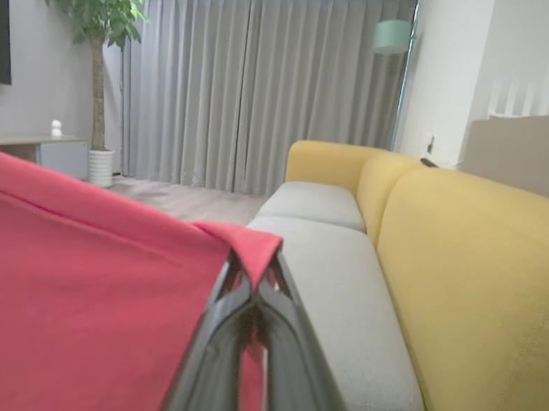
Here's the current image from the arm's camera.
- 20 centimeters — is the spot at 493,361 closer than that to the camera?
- no
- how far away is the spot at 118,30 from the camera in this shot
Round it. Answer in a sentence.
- In this image, the depth of the spot at 118,30 is roughly 288 centimeters.
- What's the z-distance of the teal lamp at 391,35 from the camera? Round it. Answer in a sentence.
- Along the camera's viewing axis, the teal lamp at 391,35 is 281 centimeters out.
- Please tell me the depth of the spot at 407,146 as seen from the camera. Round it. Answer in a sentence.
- Seen from the camera, the spot at 407,146 lies at a depth of 276 centimeters.
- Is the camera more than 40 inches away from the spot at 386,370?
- no
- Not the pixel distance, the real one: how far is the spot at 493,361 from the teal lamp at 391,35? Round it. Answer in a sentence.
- The 3D distance between the spot at 493,361 and the teal lamp at 391,35 comes to 284 centimeters.
